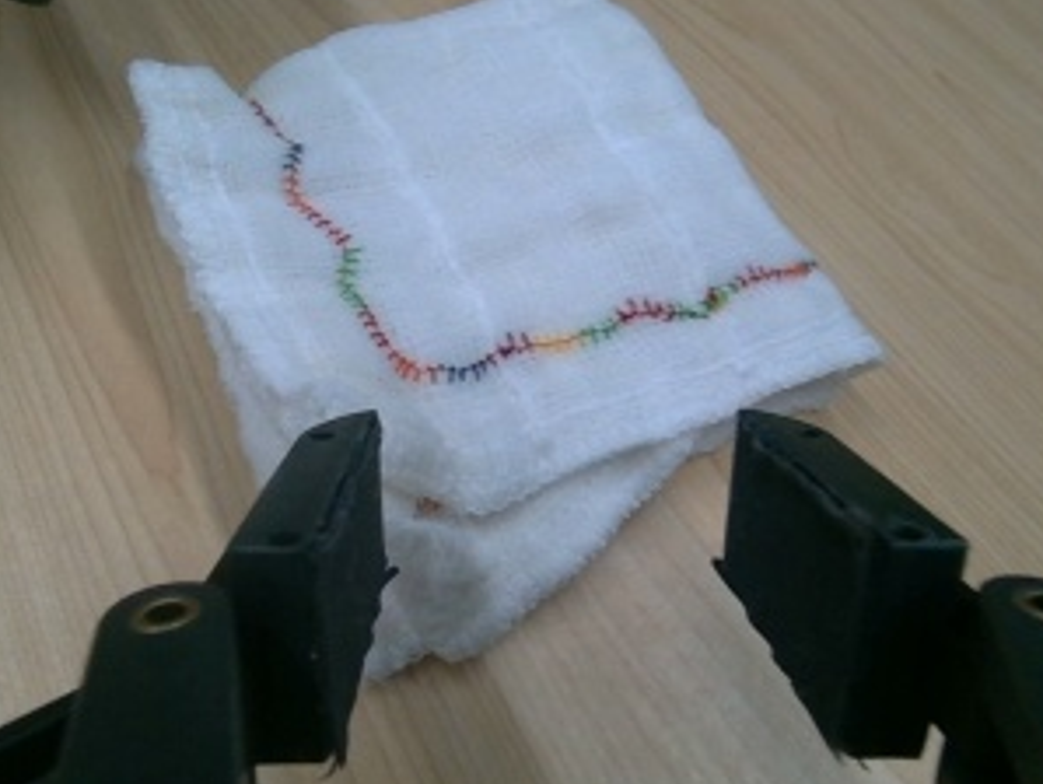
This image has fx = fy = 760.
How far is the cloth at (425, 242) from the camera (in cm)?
17.5
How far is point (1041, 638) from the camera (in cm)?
6.2
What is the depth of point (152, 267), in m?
0.177
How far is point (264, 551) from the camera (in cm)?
6.8
